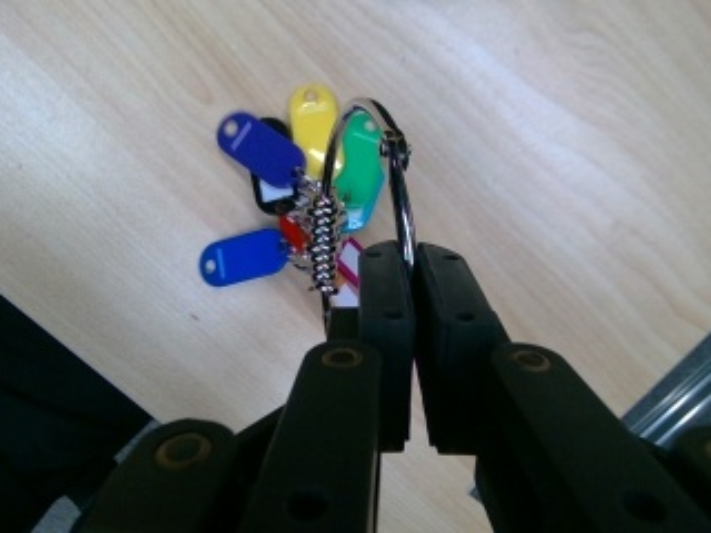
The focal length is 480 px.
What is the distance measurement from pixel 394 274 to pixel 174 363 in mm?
182

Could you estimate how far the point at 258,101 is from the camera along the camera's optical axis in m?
0.23

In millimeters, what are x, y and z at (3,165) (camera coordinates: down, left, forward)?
(-46, 159, 221)

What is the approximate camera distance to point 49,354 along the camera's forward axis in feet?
1.02

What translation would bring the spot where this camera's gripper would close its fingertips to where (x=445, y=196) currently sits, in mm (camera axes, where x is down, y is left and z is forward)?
(-44, -34, 129)

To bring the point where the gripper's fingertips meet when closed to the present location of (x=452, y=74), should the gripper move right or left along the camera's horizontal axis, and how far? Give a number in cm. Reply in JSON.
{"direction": "right", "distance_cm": 3.5}

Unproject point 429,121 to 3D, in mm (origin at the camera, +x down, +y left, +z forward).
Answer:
(-71, -36, 234)

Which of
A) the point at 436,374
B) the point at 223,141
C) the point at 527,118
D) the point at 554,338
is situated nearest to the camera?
the point at 436,374

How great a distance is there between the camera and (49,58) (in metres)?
0.21

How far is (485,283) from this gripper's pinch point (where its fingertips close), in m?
0.15

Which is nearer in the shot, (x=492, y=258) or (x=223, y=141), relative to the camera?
(x=223, y=141)

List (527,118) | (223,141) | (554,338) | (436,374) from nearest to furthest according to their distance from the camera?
1. (436,374)
2. (223,141)
3. (527,118)
4. (554,338)

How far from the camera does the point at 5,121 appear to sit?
0.22 m

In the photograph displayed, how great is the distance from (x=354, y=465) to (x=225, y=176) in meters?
0.20

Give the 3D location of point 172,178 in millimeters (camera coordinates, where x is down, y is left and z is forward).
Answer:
(-41, 86, 228)

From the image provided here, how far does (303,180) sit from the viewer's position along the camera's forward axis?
0.22 m

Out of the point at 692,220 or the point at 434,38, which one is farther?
the point at 692,220

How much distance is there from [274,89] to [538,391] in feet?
0.65

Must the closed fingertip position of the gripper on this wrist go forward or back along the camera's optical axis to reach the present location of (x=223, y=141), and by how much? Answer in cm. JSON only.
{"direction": "forward", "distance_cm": 10.6}

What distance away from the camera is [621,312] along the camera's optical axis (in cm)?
26.3

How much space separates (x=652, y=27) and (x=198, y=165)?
0.23 metres

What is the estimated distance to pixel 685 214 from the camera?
10.10 inches

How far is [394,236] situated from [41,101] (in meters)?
0.17

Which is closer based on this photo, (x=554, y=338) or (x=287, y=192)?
(x=287, y=192)

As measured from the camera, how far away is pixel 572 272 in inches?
10.06

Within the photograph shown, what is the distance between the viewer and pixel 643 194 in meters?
0.25

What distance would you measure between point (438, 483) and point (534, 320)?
10.6cm
